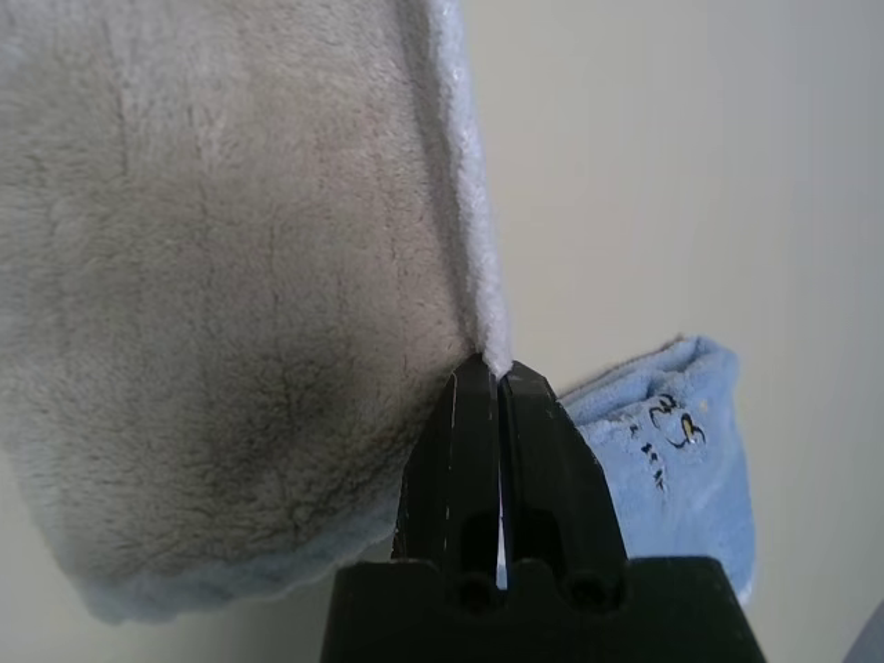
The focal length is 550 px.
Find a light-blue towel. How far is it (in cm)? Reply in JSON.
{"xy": [678, 444], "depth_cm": 18.9}
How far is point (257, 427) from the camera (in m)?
0.127
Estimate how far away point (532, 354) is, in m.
0.202
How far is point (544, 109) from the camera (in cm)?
19.3
